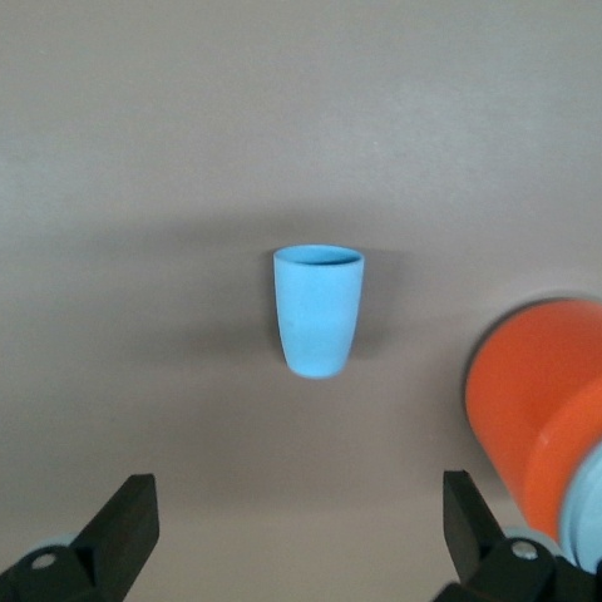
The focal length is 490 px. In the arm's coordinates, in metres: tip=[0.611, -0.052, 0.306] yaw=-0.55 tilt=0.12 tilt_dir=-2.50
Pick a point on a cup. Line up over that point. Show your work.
Cup: at (317, 276)
Going straight down, the gripper lands at: (329, 310)
Offset right in the image ≈ -0.007 m
Offset up in the image ≈ 0.029 m
Image right, in the arm's axes = (cos(yaw), sin(yaw)) = (cos(-0.55), sin(-0.55)) = (0.853, -0.523)
Image up, in the arm's axes = (-sin(yaw), cos(yaw)) = (0.523, 0.853)
Move = offset right · image right + offset up · image up = -0.007 · (0.853, -0.523) + 0.029 · (0.523, 0.853) = (0.009, 0.028) m
New position = tip + move = (0.611, -0.052) + (0.009, 0.028) = (0.620, -0.024) m
Length of the move = √(0.009² + 0.028²) = 0.029 m
Lined up before moving (within 0.02 m)? 0.029 ≥ 0.02, so no
